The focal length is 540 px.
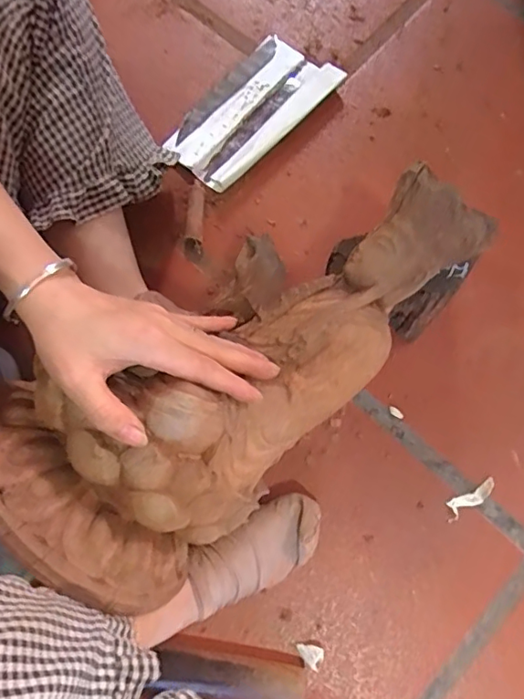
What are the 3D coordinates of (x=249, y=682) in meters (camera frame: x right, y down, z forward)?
(-0.011, 0.299, 0.487)

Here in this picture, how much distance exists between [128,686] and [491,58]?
74.7 centimetres

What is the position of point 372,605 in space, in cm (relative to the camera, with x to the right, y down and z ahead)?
(10.7, 24.9, 52.8)

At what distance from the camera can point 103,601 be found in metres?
0.363

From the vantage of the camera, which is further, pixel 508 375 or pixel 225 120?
pixel 225 120

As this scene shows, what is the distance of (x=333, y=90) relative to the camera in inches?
25.79

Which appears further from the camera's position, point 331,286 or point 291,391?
point 331,286

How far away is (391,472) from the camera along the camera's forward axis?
55.9 centimetres

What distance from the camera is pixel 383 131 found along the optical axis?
0.648 meters

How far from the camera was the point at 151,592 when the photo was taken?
39.5 cm

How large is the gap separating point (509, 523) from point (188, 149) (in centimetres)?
54.2

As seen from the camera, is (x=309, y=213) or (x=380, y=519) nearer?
(x=380, y=519)

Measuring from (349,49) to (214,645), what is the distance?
2.252ft

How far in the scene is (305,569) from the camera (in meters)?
0.539

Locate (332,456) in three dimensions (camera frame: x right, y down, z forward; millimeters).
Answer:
(74, 112, 566)

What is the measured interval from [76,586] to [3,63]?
42.1 cm

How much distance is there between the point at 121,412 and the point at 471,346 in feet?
1.308

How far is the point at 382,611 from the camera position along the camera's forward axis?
1.724 ft

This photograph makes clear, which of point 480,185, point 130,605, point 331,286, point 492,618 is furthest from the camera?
point 480,185

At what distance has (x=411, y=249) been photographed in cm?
40.9

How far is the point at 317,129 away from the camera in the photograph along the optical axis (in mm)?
652

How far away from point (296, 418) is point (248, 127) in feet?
1.359

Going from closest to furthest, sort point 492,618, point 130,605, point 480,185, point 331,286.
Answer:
point 130,605 < point 331,286 < point 492,618 < point 480,185
